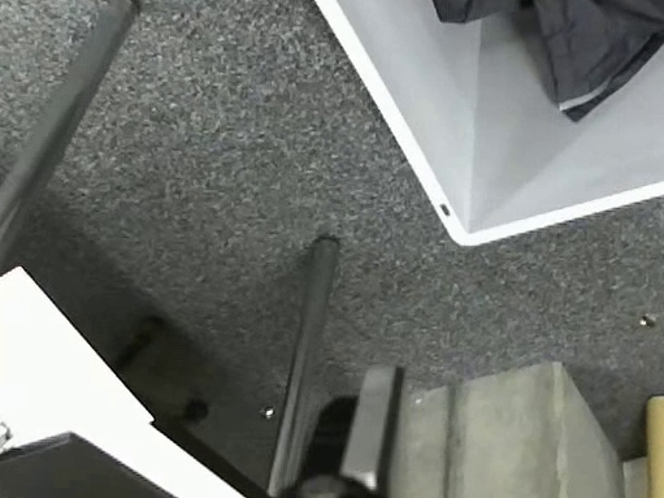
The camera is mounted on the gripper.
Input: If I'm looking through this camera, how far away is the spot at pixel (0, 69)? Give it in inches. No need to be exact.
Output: The depth is 71 inches.
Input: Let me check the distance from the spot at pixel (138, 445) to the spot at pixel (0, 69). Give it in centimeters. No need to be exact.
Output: roughly 84 centimeters
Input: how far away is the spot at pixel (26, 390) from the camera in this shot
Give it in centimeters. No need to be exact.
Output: Approximately 126 centimeters.
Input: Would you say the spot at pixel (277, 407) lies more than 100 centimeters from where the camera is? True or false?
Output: true
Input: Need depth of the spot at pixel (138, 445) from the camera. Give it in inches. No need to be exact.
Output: The spot at pixel (138, 445) sits about 53 inches away.
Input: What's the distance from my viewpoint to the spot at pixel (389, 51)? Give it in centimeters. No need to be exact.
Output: 82 centimeters.
